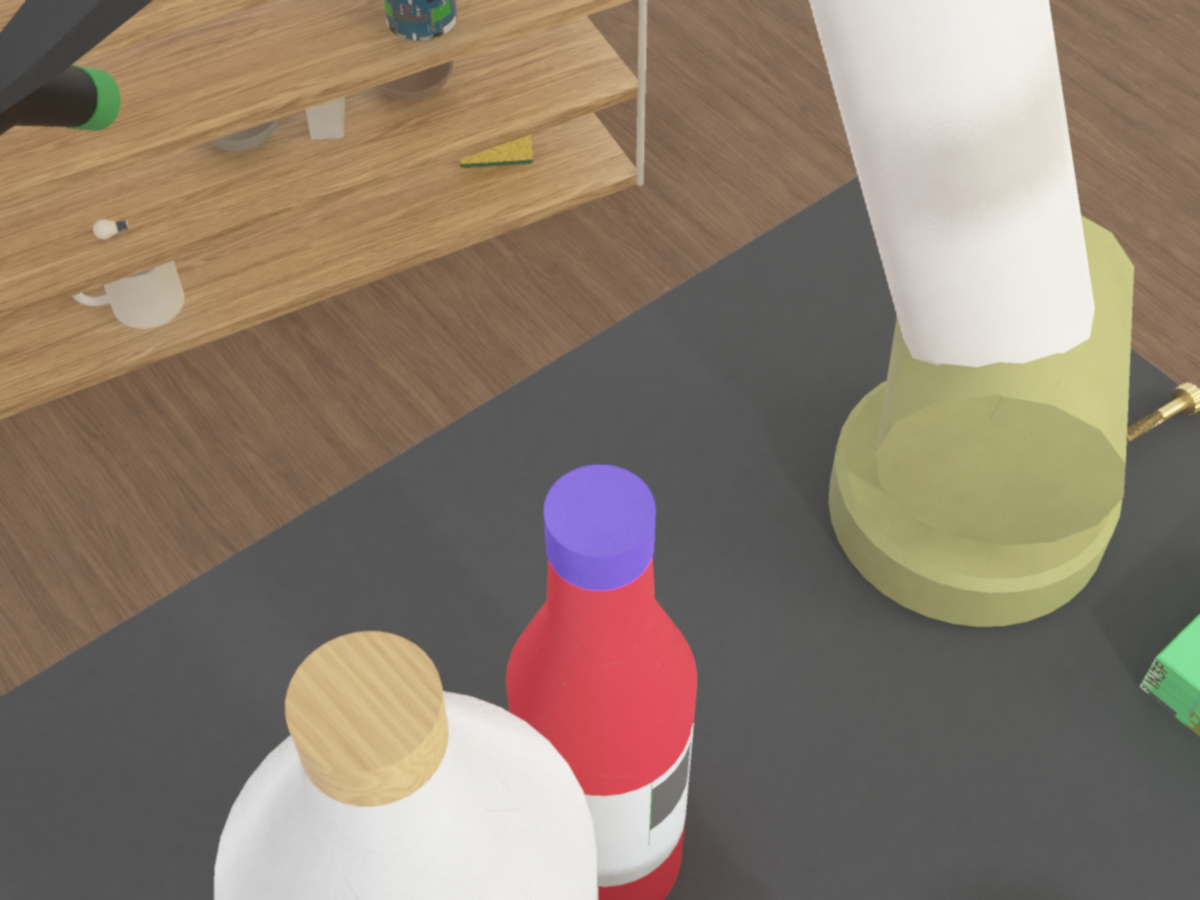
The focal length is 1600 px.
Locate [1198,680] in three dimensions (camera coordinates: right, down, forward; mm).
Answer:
(234, 90, 625)

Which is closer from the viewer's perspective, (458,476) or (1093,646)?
(1093,646)

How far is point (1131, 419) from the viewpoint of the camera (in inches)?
29.02

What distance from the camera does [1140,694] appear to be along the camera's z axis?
0.653m

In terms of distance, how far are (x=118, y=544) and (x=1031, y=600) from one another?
1.175 meters

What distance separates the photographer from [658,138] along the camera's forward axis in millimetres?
1976

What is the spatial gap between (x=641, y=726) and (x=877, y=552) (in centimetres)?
21.2

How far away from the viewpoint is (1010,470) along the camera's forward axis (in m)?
0.597

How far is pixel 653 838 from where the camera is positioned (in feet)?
1.785

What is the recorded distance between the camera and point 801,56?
2067 millimetres

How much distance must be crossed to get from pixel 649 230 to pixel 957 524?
4.221ft

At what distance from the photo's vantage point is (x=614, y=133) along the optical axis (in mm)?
1982

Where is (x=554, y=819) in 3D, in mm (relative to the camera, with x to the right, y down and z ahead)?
(-10, 82, 356)

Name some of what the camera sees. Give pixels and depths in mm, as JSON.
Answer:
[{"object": "bottle", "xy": [611, 678], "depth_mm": 466}]

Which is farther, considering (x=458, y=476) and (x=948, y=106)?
(x=458, y=476)

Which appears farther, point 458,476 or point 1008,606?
point 458,476

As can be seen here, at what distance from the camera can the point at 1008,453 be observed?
1.933 feet

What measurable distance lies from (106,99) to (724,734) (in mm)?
419
